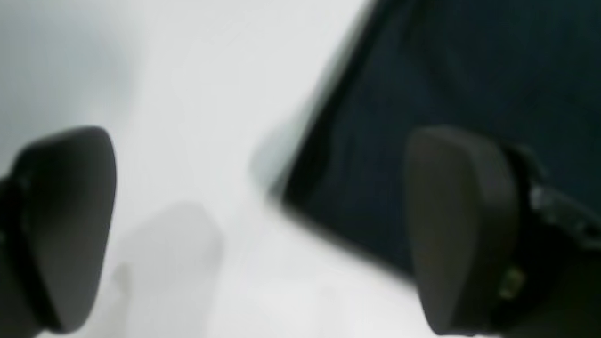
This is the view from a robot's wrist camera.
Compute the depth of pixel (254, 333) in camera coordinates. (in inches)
about 7.1 inches
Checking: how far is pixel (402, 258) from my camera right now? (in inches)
about 8.1 inches
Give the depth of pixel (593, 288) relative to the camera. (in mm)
about 67 millimeters
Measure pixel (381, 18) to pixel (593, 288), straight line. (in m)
about 0.184 meters
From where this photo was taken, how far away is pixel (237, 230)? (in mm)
about 189 millimeters
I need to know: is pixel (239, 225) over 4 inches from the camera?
yep
